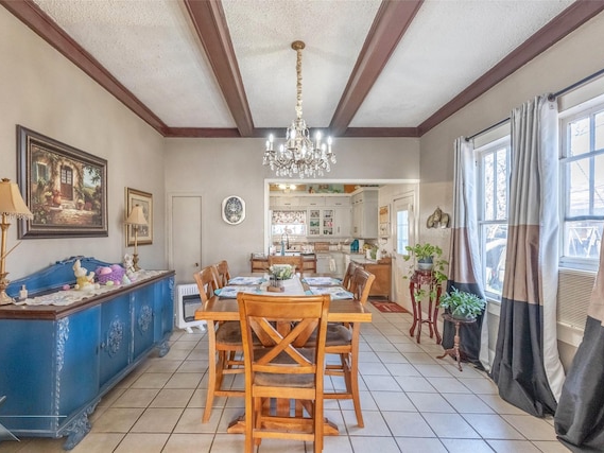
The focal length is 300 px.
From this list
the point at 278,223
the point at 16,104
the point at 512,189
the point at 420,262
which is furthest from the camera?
the point at 278,223

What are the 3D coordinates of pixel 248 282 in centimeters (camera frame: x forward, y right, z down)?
(275, -48, 51)

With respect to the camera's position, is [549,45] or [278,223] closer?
[549,45]

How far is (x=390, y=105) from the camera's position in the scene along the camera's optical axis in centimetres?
361

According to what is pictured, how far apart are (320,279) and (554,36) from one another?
257 cm

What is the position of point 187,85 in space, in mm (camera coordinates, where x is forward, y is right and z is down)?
(3056, -1165, -1430)

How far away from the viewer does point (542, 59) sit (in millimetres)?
2363

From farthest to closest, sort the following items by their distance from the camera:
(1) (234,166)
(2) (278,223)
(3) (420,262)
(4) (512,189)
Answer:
(2) (278,223)
(1) (234,166)
(3) (420,262)
(4) (512,189)

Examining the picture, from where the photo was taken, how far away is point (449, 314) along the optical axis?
2972mm

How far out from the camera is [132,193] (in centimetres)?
344

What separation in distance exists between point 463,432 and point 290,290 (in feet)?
4.83

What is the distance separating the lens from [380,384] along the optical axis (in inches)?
102

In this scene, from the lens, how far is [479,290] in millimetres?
3048

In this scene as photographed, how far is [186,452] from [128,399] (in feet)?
2.78

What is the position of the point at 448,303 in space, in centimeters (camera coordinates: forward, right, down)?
(292, 139, 74)

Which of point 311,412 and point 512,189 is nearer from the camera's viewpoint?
point 311,412

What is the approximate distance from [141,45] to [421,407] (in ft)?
11.5

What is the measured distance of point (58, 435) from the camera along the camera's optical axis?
1661 mm

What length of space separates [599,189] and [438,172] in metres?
1.97

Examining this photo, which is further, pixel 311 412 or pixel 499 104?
pixel 499 104

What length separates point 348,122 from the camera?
155 inches

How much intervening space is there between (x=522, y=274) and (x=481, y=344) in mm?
993

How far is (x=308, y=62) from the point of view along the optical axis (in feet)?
8.66
